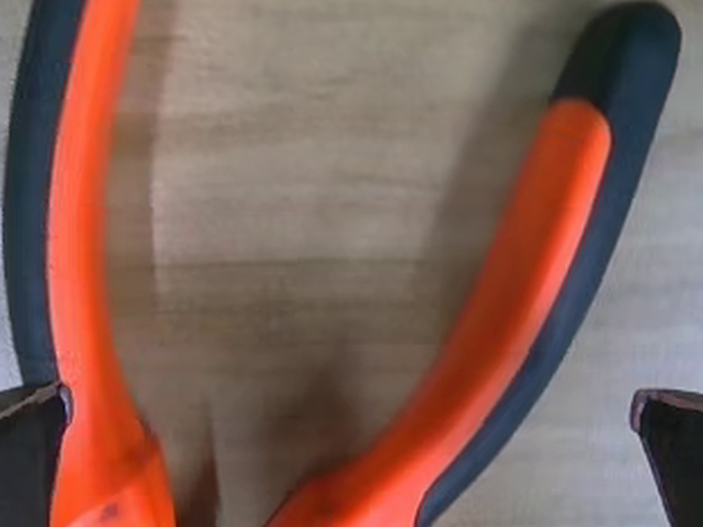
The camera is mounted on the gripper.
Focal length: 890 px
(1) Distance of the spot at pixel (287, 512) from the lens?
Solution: around 0.130 m
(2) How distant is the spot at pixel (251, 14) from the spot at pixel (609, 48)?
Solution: around 0.050 m
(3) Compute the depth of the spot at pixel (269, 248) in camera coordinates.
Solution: around 0.133 m
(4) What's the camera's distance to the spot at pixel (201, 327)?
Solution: around 0.133 m
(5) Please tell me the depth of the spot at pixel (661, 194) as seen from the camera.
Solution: around 0.139 m
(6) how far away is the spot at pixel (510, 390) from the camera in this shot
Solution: around 0.123 m
